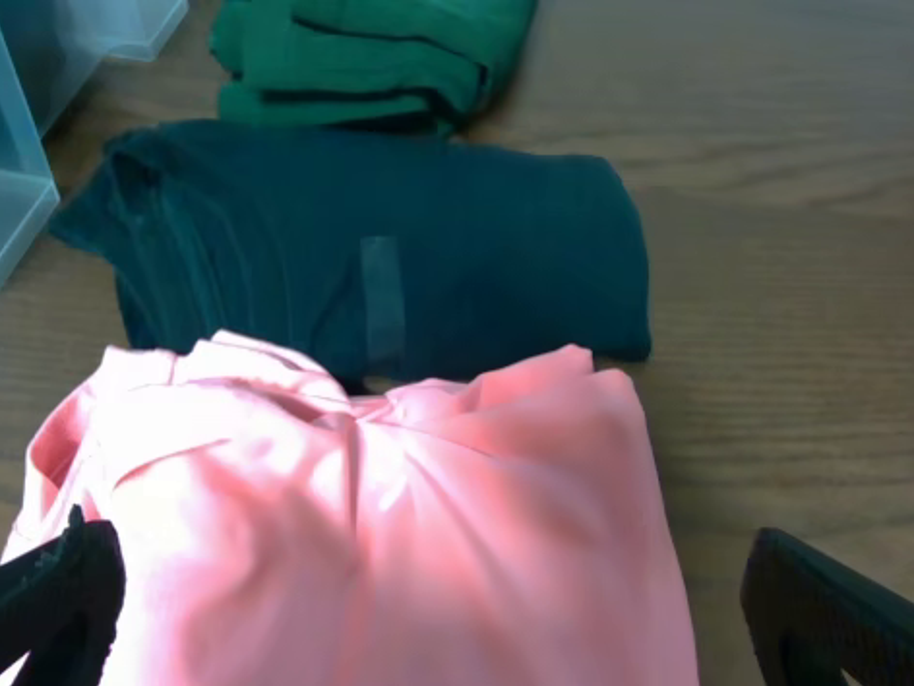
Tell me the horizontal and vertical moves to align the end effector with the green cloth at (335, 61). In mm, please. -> left by 44 mm, up by 71 mm
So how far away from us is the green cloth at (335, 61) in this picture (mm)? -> about 277 mm
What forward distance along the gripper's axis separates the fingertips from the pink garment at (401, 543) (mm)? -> about 58 mm
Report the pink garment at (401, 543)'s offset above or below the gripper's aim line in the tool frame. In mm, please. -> down by 45 mm
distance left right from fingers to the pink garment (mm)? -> left by 8 mm
